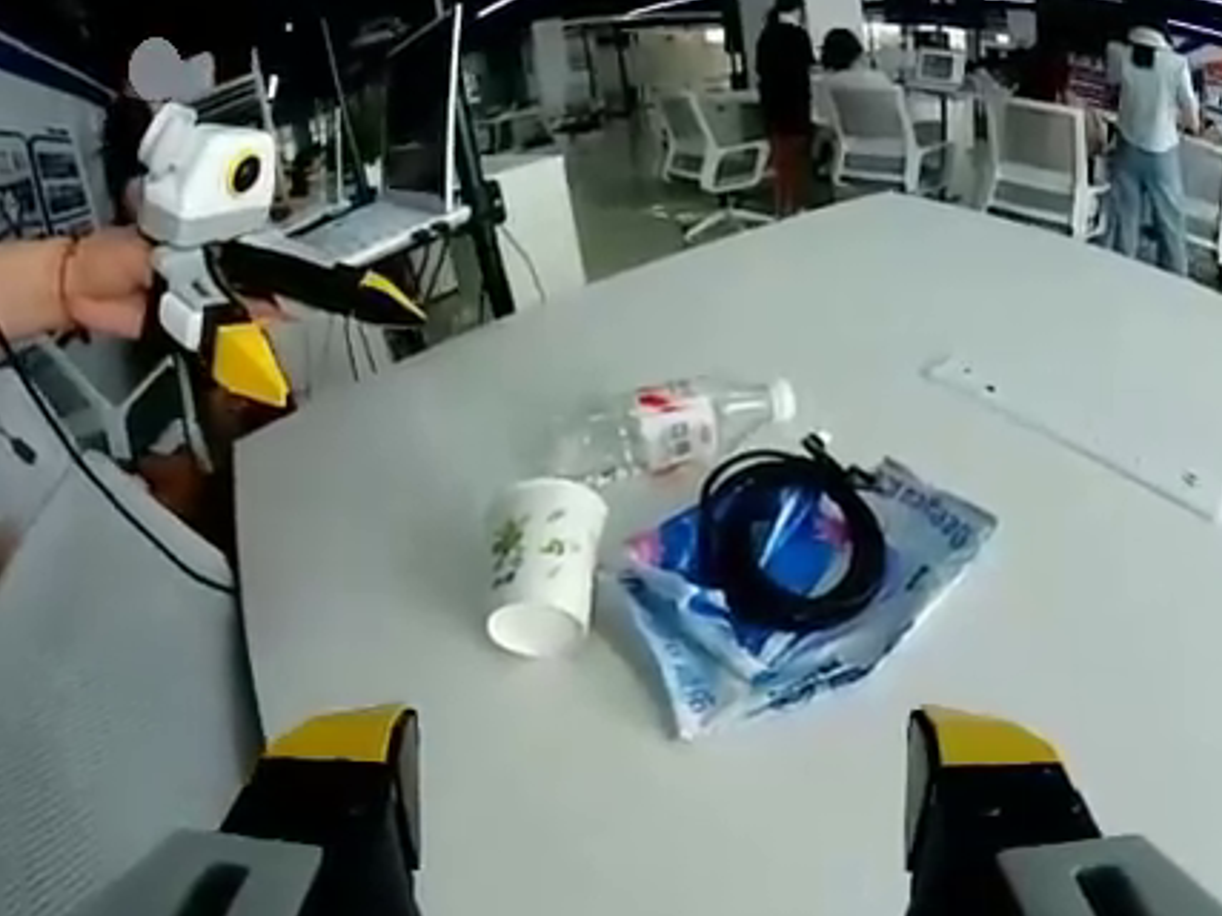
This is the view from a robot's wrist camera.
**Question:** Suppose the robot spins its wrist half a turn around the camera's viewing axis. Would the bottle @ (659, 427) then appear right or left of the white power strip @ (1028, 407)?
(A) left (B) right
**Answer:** B

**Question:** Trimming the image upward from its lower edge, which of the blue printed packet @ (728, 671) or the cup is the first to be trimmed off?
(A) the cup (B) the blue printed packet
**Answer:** B

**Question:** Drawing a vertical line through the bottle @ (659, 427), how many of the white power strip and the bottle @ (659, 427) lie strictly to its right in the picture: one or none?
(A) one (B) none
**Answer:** A

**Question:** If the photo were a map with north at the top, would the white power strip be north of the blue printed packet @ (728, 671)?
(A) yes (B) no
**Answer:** A

